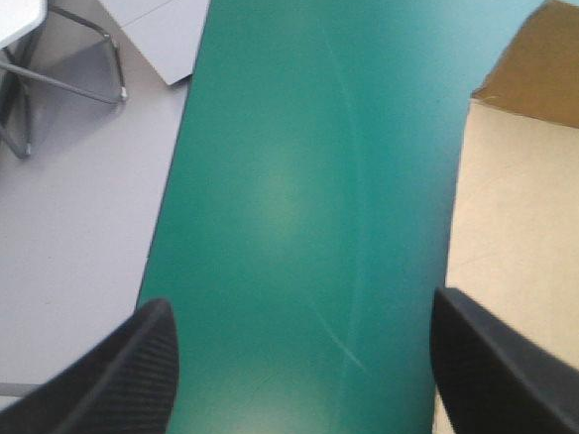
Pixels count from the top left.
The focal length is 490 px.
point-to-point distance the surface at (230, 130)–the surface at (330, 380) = 0.257 m.
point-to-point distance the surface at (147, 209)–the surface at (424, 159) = 1.260 m.
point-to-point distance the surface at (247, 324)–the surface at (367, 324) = 0.095 m.
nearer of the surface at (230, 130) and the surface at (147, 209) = The surface at (230, 130).
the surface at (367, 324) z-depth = 0.364 m.
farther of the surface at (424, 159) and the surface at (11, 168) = The surface at (11, 168).
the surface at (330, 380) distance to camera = 0.355 m.
